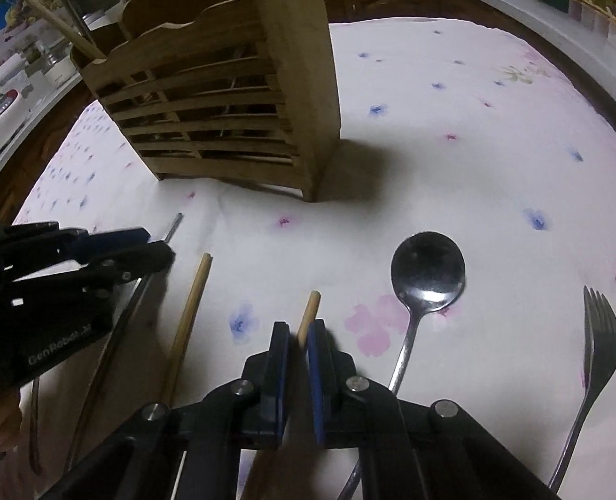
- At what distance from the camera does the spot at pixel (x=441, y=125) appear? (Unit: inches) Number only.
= 7.2
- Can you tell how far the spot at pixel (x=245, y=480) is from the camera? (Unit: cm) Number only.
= 9.4
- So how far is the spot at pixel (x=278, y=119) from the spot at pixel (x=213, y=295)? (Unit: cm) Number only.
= 9.4
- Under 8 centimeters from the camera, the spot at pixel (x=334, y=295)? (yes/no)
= no
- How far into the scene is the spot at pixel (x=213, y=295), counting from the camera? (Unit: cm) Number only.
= 14.6
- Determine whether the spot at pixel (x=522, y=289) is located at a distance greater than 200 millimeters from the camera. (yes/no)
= no
